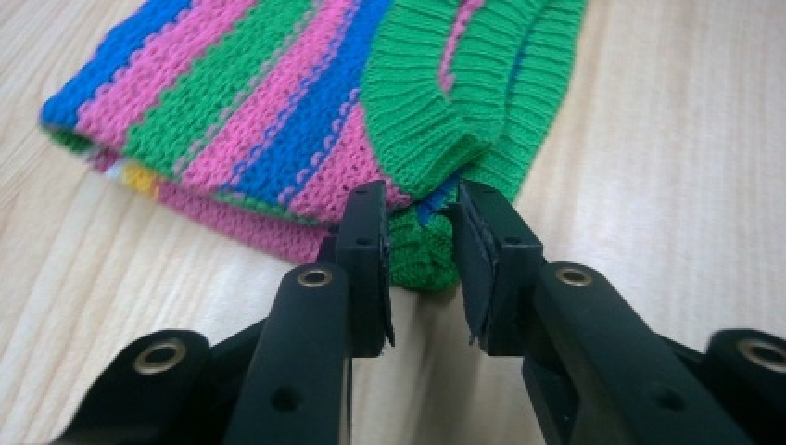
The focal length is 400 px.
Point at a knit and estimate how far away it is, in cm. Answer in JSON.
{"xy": [247, 106], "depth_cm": 12.2}
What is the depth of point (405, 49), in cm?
13.0
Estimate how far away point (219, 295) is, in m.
0.12
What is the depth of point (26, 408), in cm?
10.7
